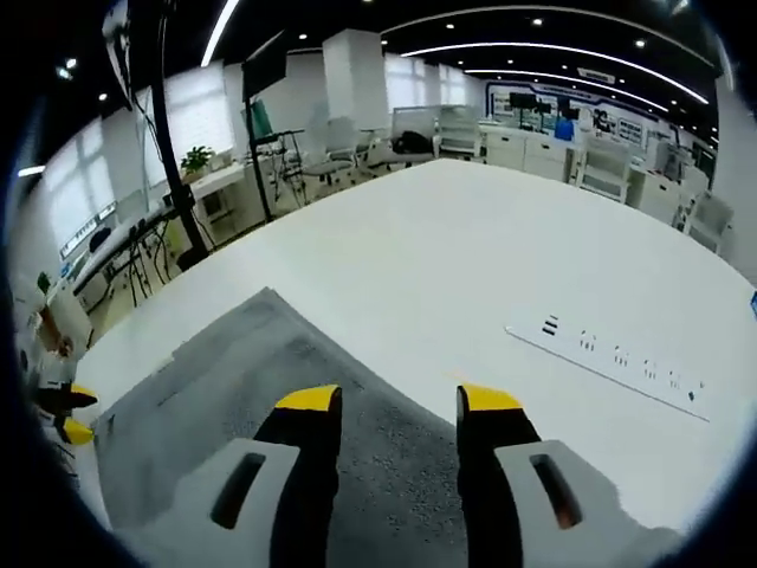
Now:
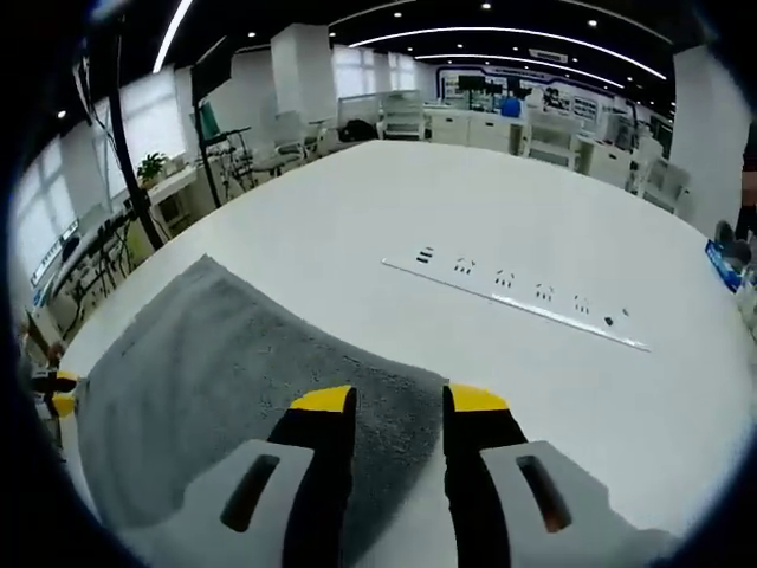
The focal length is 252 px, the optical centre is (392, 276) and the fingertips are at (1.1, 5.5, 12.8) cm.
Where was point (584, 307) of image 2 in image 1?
[652, 372]
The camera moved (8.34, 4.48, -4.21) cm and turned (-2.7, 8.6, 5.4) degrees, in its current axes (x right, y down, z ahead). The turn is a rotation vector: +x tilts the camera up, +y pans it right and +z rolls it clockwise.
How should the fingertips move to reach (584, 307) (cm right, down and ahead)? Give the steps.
Match in image 1: (652, 372)
Lens distortion: too large to triangulate
Depth ≈ 18.5 cm
Right of the camera ≈ 18.2 cm
Down from the camera ≈ 2.9 cm
Offset = (right, down, depth) - fingertips = (18.2, 2.9, 18.5) - (1.1, 5.5, 12.8) = (17.1, -2.6, 5.7) cm
Would the fingertips close on that exact spot? no
